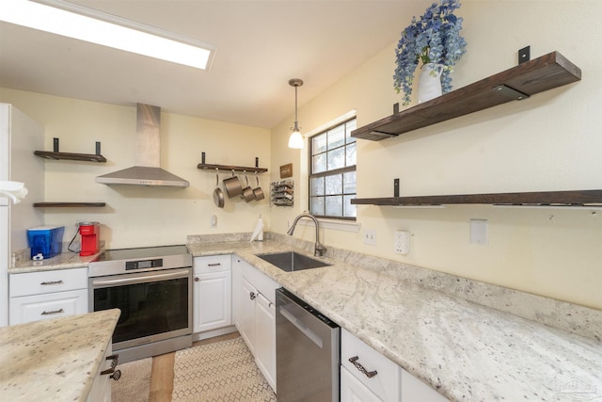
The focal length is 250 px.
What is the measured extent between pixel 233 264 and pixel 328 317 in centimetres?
164

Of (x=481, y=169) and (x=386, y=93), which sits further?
(x=386, y=93)

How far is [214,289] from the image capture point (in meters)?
2.44

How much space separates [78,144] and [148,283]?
5.15 ft

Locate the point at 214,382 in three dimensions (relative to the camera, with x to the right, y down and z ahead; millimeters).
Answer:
(-636, 1342, 1842)

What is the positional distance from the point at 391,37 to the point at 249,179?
221 centimetres

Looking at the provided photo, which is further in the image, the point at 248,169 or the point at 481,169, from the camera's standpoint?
the point at 248,169

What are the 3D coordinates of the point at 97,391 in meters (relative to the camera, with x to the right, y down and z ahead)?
(-0.65, 0.60, 0.79)

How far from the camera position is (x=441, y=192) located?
4.28 ft

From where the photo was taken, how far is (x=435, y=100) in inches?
43.1

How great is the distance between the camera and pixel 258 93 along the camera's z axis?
7.65ft

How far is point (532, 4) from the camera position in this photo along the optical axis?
99 cm

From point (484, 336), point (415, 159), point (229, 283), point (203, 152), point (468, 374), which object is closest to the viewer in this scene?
point (468, 374)

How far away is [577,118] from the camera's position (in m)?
0.88

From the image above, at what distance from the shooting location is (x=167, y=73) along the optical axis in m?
2.00

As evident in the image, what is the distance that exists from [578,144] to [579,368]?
2.35 feet

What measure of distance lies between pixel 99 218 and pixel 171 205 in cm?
66

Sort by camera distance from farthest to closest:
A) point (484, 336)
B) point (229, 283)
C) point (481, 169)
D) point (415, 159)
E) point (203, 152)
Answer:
point (203, 152), point (229, 283), point (415, 159), point (481, 169), point (484, 336)

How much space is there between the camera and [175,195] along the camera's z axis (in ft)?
9.36

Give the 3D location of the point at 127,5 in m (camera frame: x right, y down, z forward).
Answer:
(-0.93, -1.05, 1.34)

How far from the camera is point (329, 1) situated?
1.30 m

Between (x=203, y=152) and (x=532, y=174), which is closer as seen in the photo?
(x=532, y=174)

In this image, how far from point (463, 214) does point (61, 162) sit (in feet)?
11.0
